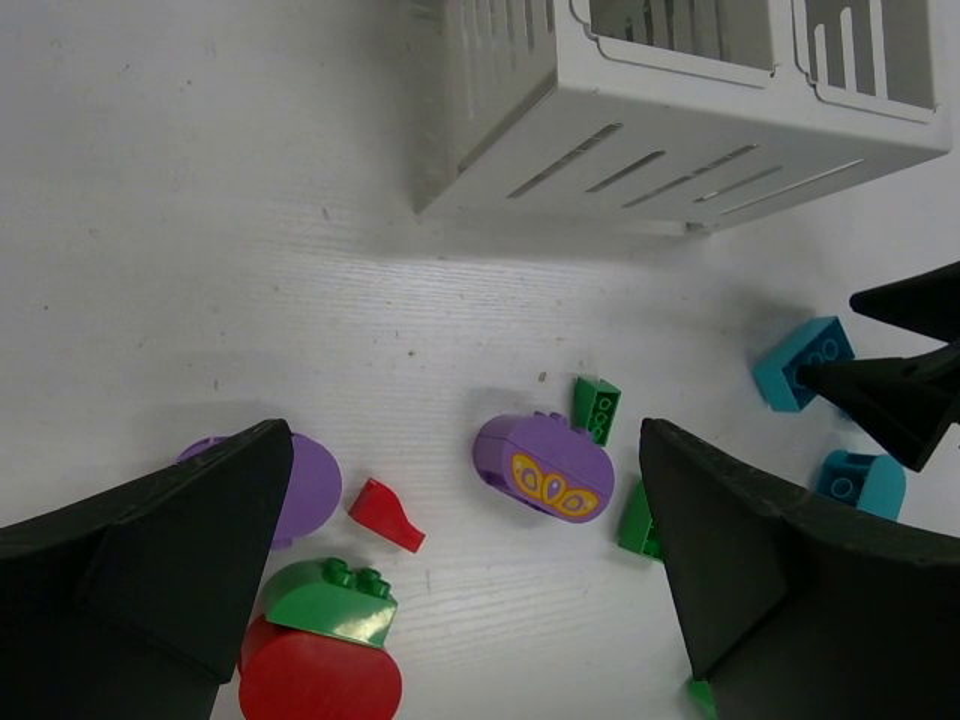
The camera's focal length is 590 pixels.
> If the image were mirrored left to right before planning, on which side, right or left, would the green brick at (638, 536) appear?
left
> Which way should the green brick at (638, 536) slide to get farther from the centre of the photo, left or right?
right
